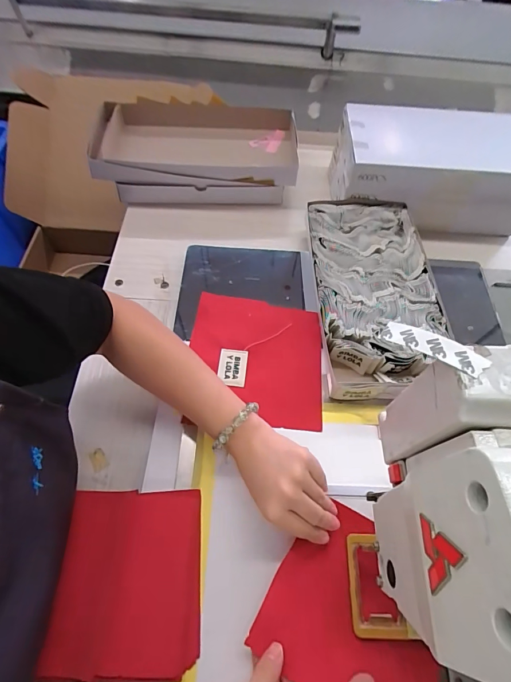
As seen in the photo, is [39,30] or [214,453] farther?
[39,30]

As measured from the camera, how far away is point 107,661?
315mm

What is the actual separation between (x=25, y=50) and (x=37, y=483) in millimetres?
1064

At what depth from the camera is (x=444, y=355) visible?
0.203 metres

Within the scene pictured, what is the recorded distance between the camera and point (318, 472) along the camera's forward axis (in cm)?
34.4

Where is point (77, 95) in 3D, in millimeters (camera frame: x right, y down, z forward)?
(-385, -530, 781)

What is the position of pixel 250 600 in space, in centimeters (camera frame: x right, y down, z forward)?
(-0.5, 24.8, 34.5)

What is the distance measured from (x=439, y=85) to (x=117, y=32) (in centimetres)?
82.3

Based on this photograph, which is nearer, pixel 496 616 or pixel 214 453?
pixel 496 616

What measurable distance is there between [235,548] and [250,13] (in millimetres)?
1146

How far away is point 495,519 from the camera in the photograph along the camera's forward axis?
163 mm

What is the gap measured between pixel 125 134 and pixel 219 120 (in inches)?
6.67

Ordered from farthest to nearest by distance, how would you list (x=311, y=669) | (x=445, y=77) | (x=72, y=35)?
(x=445, y=77), (x=72, y=35), (x=311, y=669)

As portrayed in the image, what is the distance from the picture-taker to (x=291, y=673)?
298 mm

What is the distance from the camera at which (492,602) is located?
158mm

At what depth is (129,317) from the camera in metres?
0.376

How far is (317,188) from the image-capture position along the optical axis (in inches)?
25.36

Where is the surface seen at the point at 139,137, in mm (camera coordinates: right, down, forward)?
(-204, -358, 636)

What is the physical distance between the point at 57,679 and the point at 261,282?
0.478 metres

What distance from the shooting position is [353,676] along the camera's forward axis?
295mm

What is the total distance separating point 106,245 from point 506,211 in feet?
2.565

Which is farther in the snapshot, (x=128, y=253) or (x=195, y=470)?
(x=128, y=253)

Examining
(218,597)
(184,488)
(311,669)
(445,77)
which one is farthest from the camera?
(445,77)
